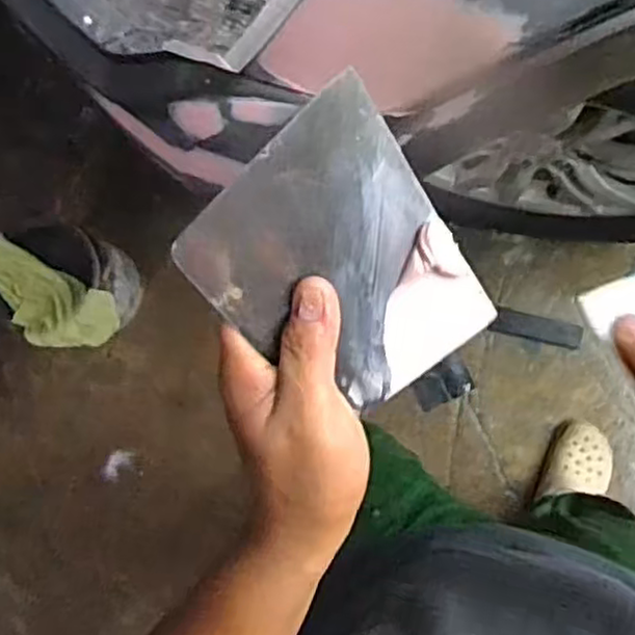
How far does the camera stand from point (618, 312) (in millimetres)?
333

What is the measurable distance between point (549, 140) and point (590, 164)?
0.084 meters

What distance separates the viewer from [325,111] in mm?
282

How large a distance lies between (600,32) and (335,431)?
17.85 inches

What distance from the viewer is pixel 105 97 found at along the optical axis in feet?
2.698

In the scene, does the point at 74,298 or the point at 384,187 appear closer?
the point at 384,187

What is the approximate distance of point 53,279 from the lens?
4.637ft

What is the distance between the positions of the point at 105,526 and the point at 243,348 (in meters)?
1.542

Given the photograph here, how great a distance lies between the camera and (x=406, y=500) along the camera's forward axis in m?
0.739

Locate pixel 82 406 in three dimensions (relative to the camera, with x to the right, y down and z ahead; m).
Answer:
(-0.510, 0.195, 1.621)

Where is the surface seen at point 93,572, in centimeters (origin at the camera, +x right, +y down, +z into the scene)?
(-51.8, 58.8, 171.7)

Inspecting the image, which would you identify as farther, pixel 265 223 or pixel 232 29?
pixel 232 29

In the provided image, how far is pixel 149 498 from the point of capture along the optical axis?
5.603ft

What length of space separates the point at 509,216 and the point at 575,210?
0.156m

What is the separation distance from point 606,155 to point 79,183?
3.631ft

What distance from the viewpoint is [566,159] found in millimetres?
1170

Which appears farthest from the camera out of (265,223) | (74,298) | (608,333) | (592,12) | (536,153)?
(74,298)

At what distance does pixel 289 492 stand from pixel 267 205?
0.121 m

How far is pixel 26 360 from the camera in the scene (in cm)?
172.0

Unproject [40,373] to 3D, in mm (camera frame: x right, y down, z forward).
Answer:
(-639, 130, 1721)

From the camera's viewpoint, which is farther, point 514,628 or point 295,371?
point 514,628

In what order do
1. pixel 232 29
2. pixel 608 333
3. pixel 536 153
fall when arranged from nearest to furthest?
pixel 608 333, pixel 232 29, pixel 536 153

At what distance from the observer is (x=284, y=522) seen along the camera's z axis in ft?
1.068
